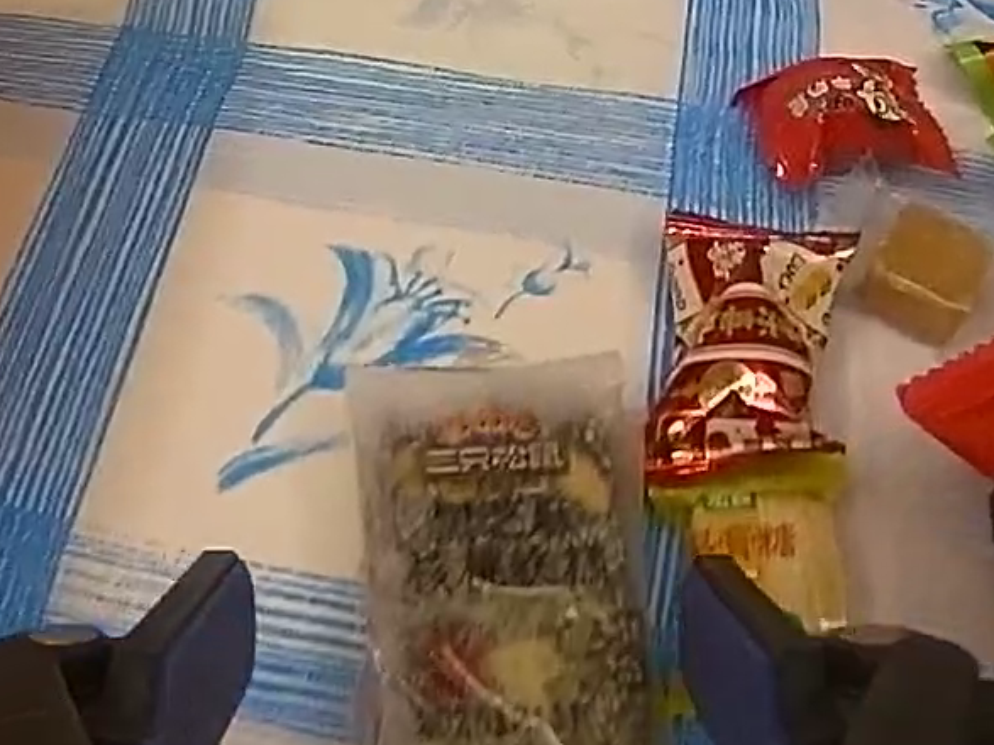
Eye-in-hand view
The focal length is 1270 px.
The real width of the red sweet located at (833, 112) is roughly 0.02 m.
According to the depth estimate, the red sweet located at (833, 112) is 0.23 m from the camera.
